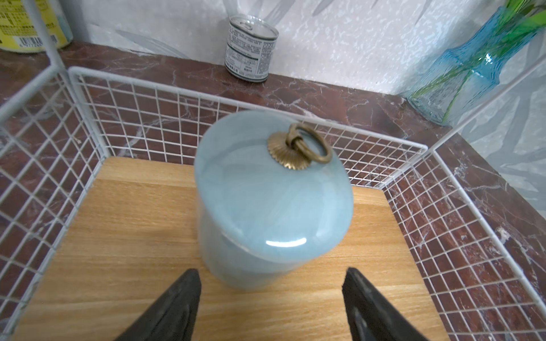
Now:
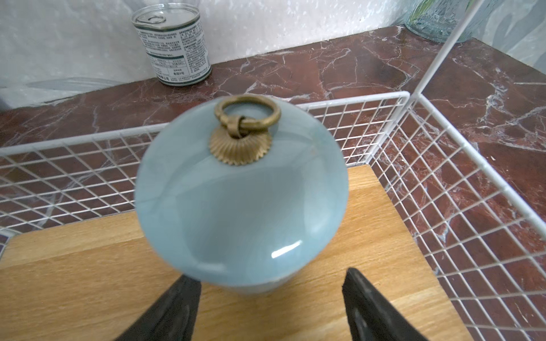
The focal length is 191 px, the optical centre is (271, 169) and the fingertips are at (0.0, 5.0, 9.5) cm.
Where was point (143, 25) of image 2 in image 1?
[239, 26]
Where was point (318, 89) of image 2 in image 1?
[345, 120]
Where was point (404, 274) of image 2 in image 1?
[402, 270]
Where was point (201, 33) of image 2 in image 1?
[274, 48]
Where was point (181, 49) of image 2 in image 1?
[259, 53]
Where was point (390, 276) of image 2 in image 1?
[393, 269]
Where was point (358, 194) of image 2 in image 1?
[374, 208]
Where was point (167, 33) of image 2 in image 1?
[256, 39]
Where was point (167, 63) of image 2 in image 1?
[243, 59]
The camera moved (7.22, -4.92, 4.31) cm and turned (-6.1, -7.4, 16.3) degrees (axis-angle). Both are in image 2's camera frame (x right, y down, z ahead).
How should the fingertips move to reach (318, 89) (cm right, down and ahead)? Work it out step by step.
Same point in image 1: (345, 120)
Lens distortion: small
With the camera's turn undone = (345, 120) rotated by (6.1, 7.4, -16.3) degrees = (357, 70)
Shift in x = 357 − 318 = 39 px
Pixels from centre = 357 − 271 = 86 px
Depth = (focal length × move right − pixels from centre × move ahead) ÷ shift = (191 × 7.22 − 86 × 4.31) ÷ 39 = (1379.02 − 370.66) ÷ 39 = 1008.36 ÷ 39 = 25.9 cm
Right of the camera ≈ 6.4 cm
Down from the camera ≈ -10.2 cm
Offset = (right, down, depth) − fingertips = (6.4, -10.2, 25.9) − (0.0, 5.0, 9.5) = (6.4, -15.2, 16.4) cm
Is that point where the fingertips would close? no
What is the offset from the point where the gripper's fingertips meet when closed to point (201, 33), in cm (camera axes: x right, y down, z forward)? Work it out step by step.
Same point in image 1: (274, 48)
Lens distortion: small
With the camera's turn undone = (274, 48) rotated by (6.1, 7.4, -16.3) degrees = (260, 19)
Shift in x = 260 − 201 = 59 px
Pixels from centre = 260 − 271 = -11 px
Depth = (focal length × move right − pixels from centre × move ahead) ÷ shift = (191 × 7.22 − (-11) × 4.31) ÷ 59 = (1379.02 − (-47.41)) ÷ 59 = 1426.43 ÷ 59 = 24.2 cm
Right of the camera ≈ -8.9 cm
Down from the camera ≈ -16.2 cm
Offset = (right, down, depth) − fingertips = (-8.9, -16.2, 24.2) − (0.0, 5.0, 9.5) = (-8.9, -21.2, 14.7) cm
Is that point where the fingertips would close? no
